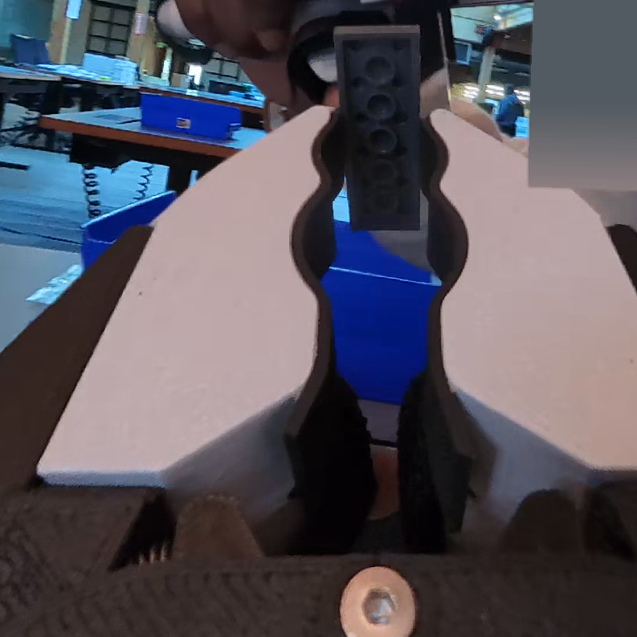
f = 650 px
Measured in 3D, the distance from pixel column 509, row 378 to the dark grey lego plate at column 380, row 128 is 0.066 m.
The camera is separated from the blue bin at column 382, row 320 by 0.496 m.
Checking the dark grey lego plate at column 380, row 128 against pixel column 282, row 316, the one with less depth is pixel column 282, row 316.
